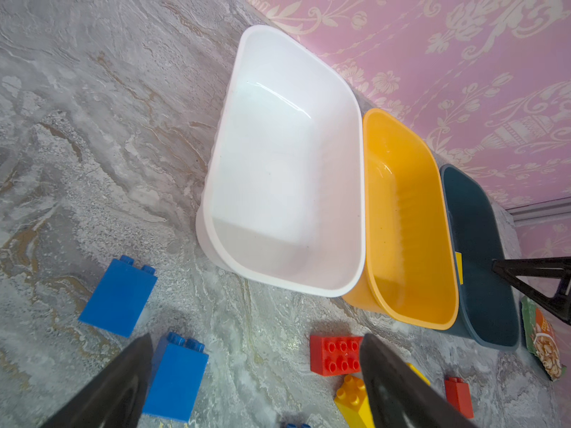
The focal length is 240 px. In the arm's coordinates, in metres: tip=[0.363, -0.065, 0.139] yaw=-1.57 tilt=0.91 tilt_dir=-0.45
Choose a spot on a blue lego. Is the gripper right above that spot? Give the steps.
Blue lego: pixel (176, 382)
Spot straight below the gripper: (178, 321)
Offset right in the image ≈ -0.005 m
Offset up in the image ≈ -0.032 m
Image right, in the arm's axes = (cos(yaw), sin(yaw)) = (cos(-1.57), sin(-1.57)) = (0.001, -1.000)
Image up, in the arm's axes = (-sin(yaw), cos(yaw)) = (1.000, 0.001)
Move = offset right * image right + offset up * image up = -0.005 * (0.001, -1.000) + (-0.032) * (1.000, 0.001) = (-0.032, 0.005) m
New position = tip + move = (0.363, -0.065) + (-0.032, 0.005) = (0.331, -0.060) m
Distance to move = sqrt((-0.032)^2 + 0.005^2) = 0.032 m
Lined up (within 0.02 m)? 0.032 >= 0.02, so no
